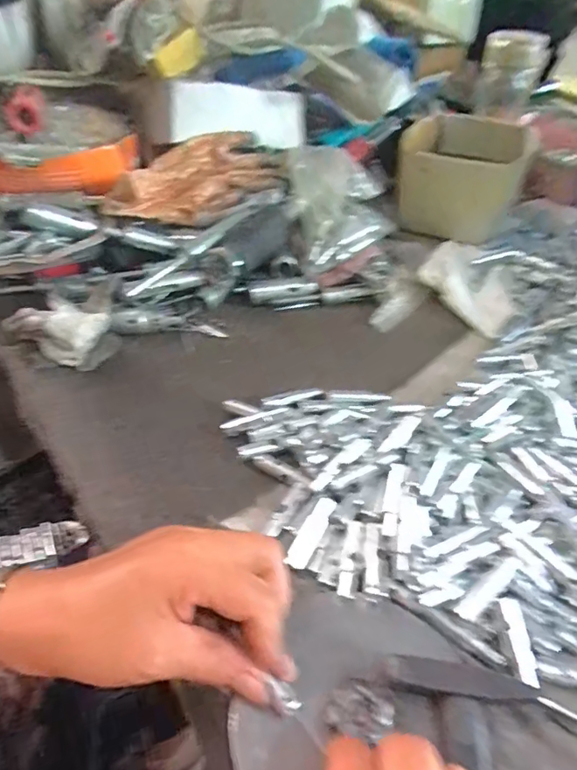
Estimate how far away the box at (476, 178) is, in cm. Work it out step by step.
Edge pixels: (398, 149), (538, 148)
Real span ≈ 18.2 cm
Apparent span = √((538 − 398)² + (149 − 148)²) = 140 px
Focal length ≈ 500 px
Depth = focal length × real span / apparent span = 500 × 18.2 / 140 = 65.0 cm
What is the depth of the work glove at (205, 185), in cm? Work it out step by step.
Edge pixels: (105, 214), (253, 136)
Real span ≈ 17.6 cm
Apparent span = √((253 − 105)² + (214 − 136)²) = 167 px
Depth = focal length × real span / apparent span = 500 × 17.6 / 167 = 52.7 cm
